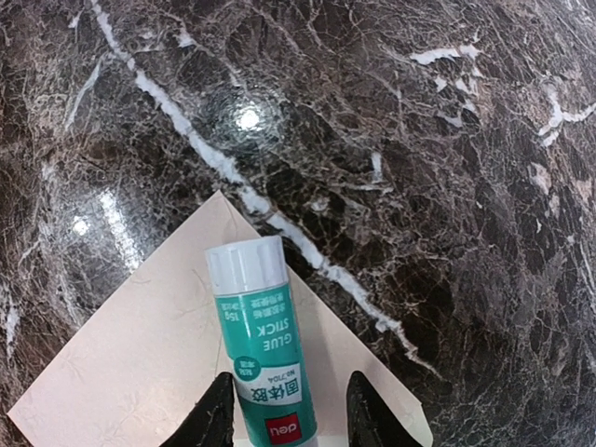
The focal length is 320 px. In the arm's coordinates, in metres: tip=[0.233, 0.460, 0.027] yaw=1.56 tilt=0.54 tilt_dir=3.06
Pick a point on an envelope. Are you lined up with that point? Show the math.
Envelope: pixel (123, 384)
Where the gripper would land: (290, 386)
Error right in the image ≈ -0.065 m
Error up in the image ≈ -0.010 m
Image right, in the arm's axes = (cos(yaw), sin(yaw)) = (cos(1.56), sin(1.56)) = (0.011, 1.000)
Image up, in the arm's axes = (-sin(yaw), cos(yaw)) = (-1.000, 0.011)
Move = error right * image right + error up * image up = -0.065 * (0.011, 1.000) + (-0.010) * (-1.000, 0.011) = (0.009, -0.065) m
Target = tip + move = (0.233, 0.460) + (0.009, -0.065) = (0.242, 0.395) m
Distance to move = sqrt(0.009^2 + (-0.065)^2) = 0.066 m
Lined up (within 0.02 m)? 0.066 >= 0.02, so no
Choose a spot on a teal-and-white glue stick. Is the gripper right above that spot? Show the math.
Teal-and-white glue stick: pixel (247, 270)
Where the gripper would land: (290, 386)
Error right in the image ≈ -0.011 m
Error up in the image ≈ 0.038 m
Image right, in the arm's axes = (cos(yaw), sin(yaw)) = (cos(1.56), sin(1.56)) = (0.011, 1.000)
Image up, in the arm's axes = (-sin(yaw), cos(yaw)) = (-1.000, 0.011)
Move = error right * image right + error up * image up = -0.011 * (0.011, 1.000) + 0.038 * (-1.000, 0.011) = (-0.038, -0.011) m
Target = tip + move = (0.233, 0.460) + (-0.038, -0.011) = (0.195, 0.449) m
Distance to move = sqrt((-0.038)^2 + (-0.011)^2) = 0.040 m
Lined up (within 0.02 m)? 0.040 >= 0.02, so no
